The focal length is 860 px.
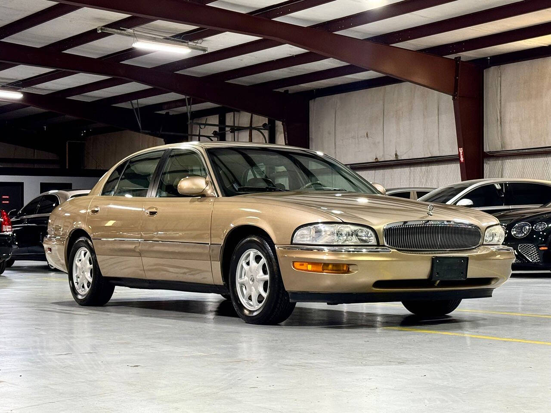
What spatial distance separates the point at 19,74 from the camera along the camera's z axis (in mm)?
26172

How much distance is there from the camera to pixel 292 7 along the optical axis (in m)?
17.8

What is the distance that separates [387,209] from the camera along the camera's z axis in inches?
250

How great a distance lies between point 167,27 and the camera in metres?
19.7

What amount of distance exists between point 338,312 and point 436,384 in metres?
3.44

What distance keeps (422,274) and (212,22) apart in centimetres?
1167

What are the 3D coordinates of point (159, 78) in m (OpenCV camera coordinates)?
(-3.29, -3.64, 24.41)

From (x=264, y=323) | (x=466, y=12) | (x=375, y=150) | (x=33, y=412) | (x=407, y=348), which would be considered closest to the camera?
(x=33, y=412)

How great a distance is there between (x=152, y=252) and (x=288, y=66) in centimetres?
1726

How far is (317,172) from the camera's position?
7.47 metres

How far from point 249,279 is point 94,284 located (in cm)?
222

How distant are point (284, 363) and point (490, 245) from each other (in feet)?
8.51

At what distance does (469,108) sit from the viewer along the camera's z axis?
70.3ft

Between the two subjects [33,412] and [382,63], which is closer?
[33,412]

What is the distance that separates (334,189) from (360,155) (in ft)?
61.0

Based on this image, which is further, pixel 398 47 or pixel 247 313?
pixel 398 47

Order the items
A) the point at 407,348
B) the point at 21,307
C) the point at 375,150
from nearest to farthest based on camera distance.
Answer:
1. the point at 407,348
2. the point at 21,307
3. the point at 375,150

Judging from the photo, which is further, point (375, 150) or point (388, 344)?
point (375, 150)

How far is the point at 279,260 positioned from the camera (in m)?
6.15

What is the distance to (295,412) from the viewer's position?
11.6 feet

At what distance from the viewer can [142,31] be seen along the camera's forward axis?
65.2ft

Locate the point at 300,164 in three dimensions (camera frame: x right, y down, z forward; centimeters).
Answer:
(22, -36, 753)

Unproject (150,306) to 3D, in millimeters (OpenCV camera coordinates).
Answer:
(-1193, 952, 8203)
